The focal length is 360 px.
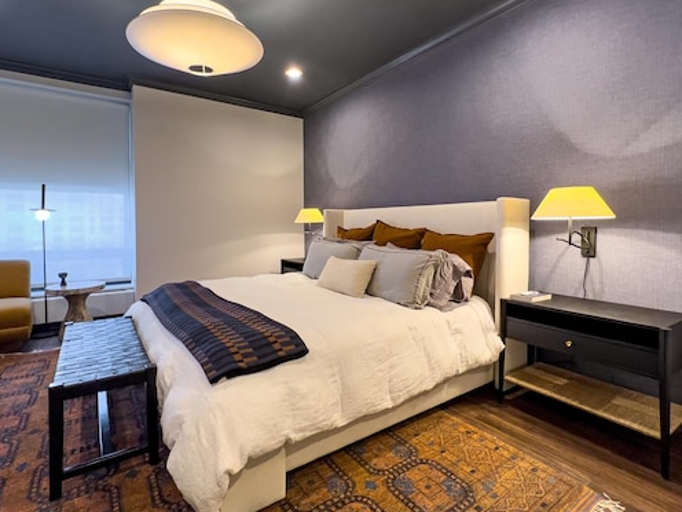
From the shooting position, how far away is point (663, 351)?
1628 millimetres

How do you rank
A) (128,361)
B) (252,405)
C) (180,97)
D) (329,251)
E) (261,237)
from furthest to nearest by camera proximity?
(261,237)
(180,97)
(329,251)
(128,361)
(252,405)

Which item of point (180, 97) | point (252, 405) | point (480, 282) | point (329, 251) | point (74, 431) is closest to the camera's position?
point (252, 405)

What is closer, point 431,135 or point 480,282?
point 480,282

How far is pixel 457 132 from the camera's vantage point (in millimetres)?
2976

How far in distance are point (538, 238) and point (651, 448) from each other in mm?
1280

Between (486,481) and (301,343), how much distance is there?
3.36 feet

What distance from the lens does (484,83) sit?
107 inches

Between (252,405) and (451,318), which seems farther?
(451,318)

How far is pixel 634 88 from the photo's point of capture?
1.98m

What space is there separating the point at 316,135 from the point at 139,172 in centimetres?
220

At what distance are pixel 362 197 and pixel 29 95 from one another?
3.76m

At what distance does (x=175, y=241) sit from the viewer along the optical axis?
13.4 ft

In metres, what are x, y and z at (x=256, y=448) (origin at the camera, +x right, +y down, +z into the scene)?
(-0.31, 0.70, 1.35)

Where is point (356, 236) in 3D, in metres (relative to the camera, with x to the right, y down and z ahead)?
(0.15, -0.21, 3.54)

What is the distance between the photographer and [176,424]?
1.31 meters

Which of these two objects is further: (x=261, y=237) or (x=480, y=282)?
(x=261, y=237)

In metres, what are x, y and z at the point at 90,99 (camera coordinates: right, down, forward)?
(-2.91, -1.82, 3.98)

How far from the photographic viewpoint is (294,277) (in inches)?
127

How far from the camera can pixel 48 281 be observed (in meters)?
3.96

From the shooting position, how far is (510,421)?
2.15 meters

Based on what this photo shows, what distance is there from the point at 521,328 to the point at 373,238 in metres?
1.56

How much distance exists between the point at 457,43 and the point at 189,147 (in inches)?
120
